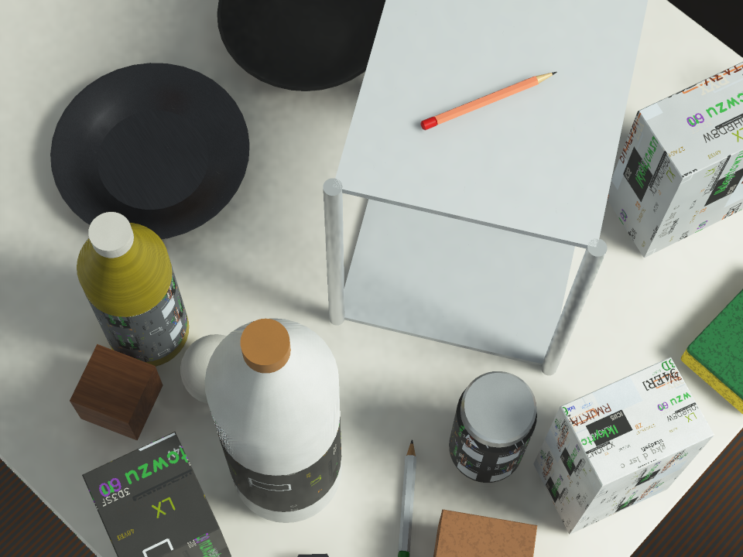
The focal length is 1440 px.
Judging by eye, the box @ (682, 163) is 42.9 inches from the camera.
Judging by eye, the pencil @ (407, 502) is 45.0 inches from the camera.
Judging by eye, the bottle @ (132, 289) is 41.4 inches from the camera.
Judging by eye, the spot at pixel (372, 17) is 51.1 inches from the camera.
